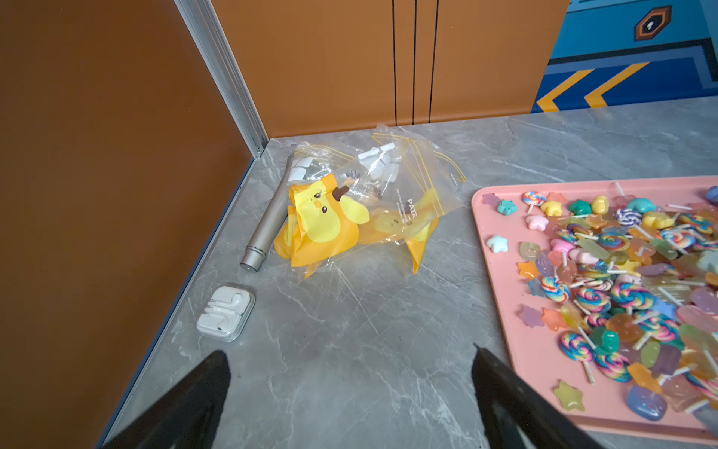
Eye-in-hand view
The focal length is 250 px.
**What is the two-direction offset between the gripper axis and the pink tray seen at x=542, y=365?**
The gripper should go 0.179 metres right and 0.132 metres down.

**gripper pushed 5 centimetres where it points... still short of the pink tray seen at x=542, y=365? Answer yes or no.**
Yes.

